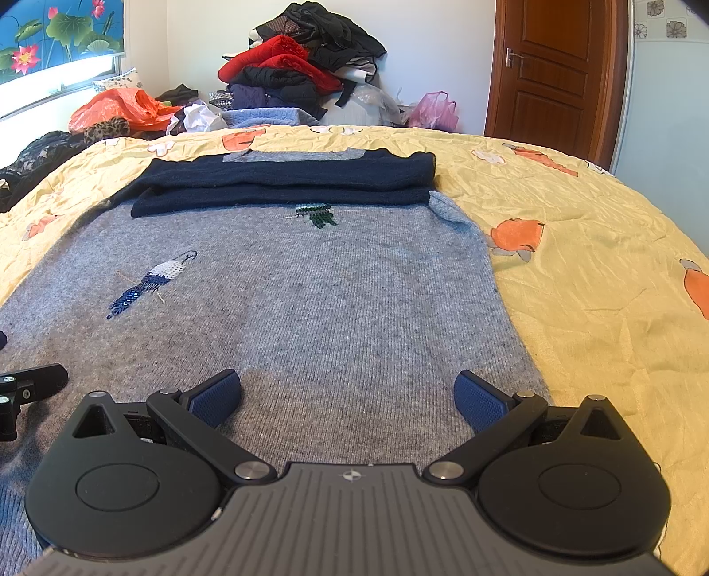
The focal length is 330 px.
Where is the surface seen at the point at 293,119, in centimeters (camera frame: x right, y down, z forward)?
(-16.0, -50.0, 82.6)

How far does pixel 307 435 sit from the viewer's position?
0.401ft

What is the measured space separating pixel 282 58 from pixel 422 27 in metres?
1.063

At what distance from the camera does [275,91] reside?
1429mm

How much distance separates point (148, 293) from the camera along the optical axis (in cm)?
19.1

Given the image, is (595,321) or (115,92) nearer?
(595,321)

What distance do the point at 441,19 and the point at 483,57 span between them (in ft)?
1.264

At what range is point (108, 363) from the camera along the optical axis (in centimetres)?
14.3

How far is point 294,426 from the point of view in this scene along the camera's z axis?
0.125 meters

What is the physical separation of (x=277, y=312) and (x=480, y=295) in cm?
12.0

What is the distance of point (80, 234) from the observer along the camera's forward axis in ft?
0.872

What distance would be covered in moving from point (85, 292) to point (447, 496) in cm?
26.5

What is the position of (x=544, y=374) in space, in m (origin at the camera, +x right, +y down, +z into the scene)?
(0.100, 0.040, 0.146)

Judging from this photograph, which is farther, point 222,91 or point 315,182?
point 222,91

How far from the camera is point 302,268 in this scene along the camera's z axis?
0.704ft

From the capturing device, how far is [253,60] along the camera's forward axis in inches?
54.64

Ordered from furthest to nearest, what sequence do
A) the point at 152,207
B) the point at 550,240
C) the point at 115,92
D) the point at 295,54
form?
the point at 295,54 → the point at 115,92 → the point at 152,207 → the point at 550,240

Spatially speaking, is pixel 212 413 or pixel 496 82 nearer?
pixel 212 413

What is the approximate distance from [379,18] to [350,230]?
7.581ft

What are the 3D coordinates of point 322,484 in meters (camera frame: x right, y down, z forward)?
(-0.005, 0.034, 0.053)

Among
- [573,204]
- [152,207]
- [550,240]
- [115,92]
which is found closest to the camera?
[550,240]

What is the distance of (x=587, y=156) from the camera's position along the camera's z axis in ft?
5.978

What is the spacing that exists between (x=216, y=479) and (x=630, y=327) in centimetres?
24.2
